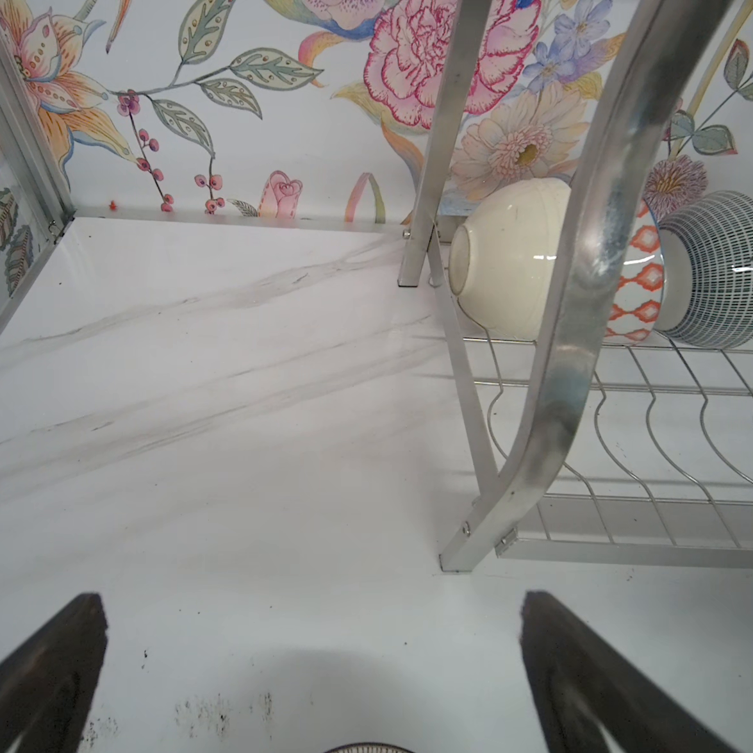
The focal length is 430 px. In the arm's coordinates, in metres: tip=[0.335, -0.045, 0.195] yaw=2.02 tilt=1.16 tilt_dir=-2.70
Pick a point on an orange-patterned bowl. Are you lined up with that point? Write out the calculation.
Orange-patterned bowl: pixel (638, 286)
Spot straight below the gripper: (305, 703)
Error right in the picture ≈ 0.224 m
Error up in the picture ≈ 0.205 m
Picture right, in the arm's axes = (cos(yaw), sin(yaw)) = (cos(2.02), sin(2.02)) = (-0.434, 0.901)
Picture up, in the arm's axes = (-sin(yaw), cos(yaw)) = (-0.901, -0.434)
Move = error right × picture right + error up × picture up = 0.224 × (-0.434, 0.901) + 0.205 × (-0.901, -0.434) = (-0.282, 0.113) m
Target = tip + move = (0.335, -0.045) + (-0.282, 0.113) = (0.053, 0.068) m
Length of the move = √((-0.282)² + 0.113²) = 0.304 m
Lined up (within 0.02 m)? 0.304 ≥ 0.02, so no
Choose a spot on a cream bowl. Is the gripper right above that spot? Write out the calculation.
Cream bowl: pixel (504, 260)
Spot straight below the gripper: (305, 703)
Error right in the picture ≈ 0.137 m
Error up in the picture ≈ 0.224 m
Picture right, in the arm's axes = (cos(yaw), sin(yaw)) = (cos(2.02), sin(2.02)) = (-0.434, 0.901)
Picture up, in the arm's axes = (-sin(yaw), cos(yaw)) = (-0.901, -0.434)
Move = error right × picture right + error up × picture up = 0.137 × (-0.434, 0.901) + 0.224 × (-0.901, -0.434) = (-0.261, 0.026) m
Target = tip + move = (0.335, -0.045) + (-0.261, 0.026) = (0.074, -0.019) m
Length of the move = √((-0.261)² + 0.026²) = 0.262 m
Lined up (within 0.02 m)? 0.262 ≥ 0.02, so no
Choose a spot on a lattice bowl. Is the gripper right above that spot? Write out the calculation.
Lattice bowl: pixel (725, 265)
Spot straight below the gripper: (305, 703)
Error right in the picture ≈ 0.289 m
Error up in the picture ≈ 0.219 m
Picture right, in the arm's axes = (cos(yaw), sin(yaw)) = (cos(2.02), sin(2.02)) = (-0.434, 0.901)
Picture up, in the arm's axes = (-sin(yaw), cos(yaw)) = (-0.901, -0.434)
Move = error right × picture right + error up × picture up = 0.289 × (-0.434, 0.901) + 0.219 × (-0.901, -0.434) = (-0.323, 0.165) m
Target = tip + move = (0.335, -0.045) + (-0.323, 0.165) = (0.012, 0.120) m
Length of the move = √((-0.323)² + 0.165²) = 0.363 m
Lined up (within 0.02 m)? 0.363 ≥ 0.02, so no
